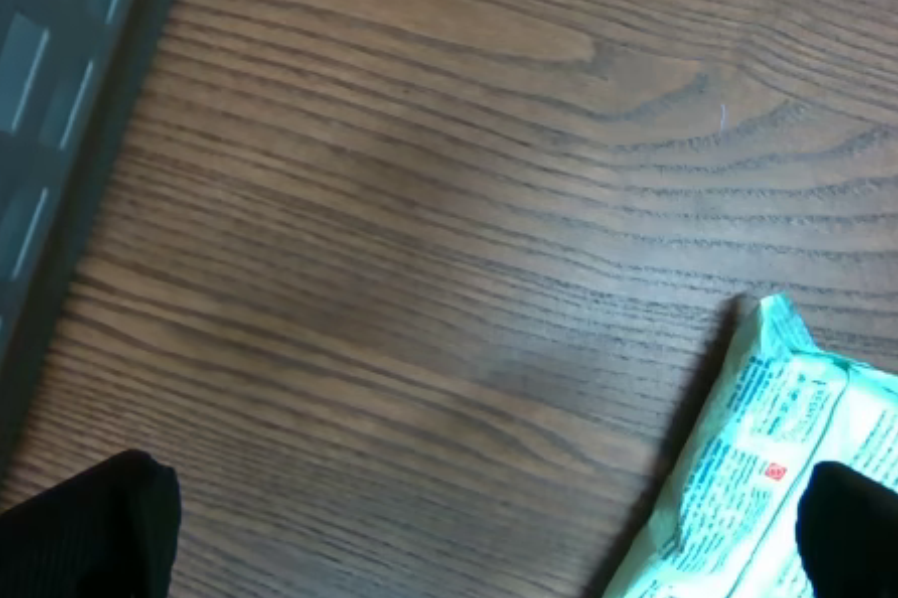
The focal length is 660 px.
From the wrist camera, does the teal packet show up left or right of the gripper?
Right.
how far ahead along the gripper direction is the teal packet
Roughly 76 millimeters.
